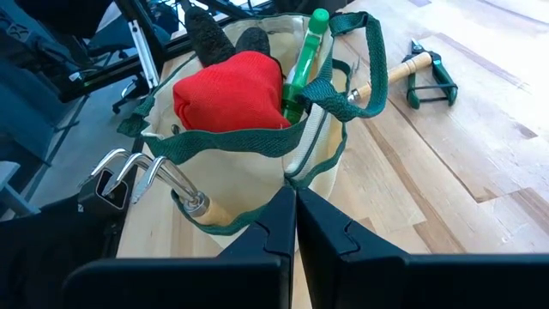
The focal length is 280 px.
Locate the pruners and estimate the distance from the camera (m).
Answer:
(426, 70), 0.361 m

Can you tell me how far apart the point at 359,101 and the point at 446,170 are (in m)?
0.138

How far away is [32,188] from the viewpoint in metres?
2.030

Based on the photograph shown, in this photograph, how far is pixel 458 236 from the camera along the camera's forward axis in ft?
0.730

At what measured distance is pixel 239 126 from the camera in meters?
0.174

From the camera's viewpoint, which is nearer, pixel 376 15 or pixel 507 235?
pixel 507 235

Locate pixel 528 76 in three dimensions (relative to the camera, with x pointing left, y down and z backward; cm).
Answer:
(-28.4, -8.3, -30.8)

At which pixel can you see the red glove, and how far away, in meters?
(229,90), 0.177 meters

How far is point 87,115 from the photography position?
8.652ft

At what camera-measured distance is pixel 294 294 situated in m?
0.230

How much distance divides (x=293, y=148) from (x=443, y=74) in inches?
10.31

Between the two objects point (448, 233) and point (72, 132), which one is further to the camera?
point (72, 132)

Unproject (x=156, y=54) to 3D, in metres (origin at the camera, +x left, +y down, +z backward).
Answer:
(0.271, -0.227, -0.648)

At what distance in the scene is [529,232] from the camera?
21.0 cm

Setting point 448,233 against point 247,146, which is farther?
point 448,233

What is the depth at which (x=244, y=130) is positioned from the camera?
155 mm

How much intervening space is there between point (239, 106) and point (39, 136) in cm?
290.6

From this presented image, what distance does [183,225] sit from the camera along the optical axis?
1.034 ft

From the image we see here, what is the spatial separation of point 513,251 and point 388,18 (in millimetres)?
420
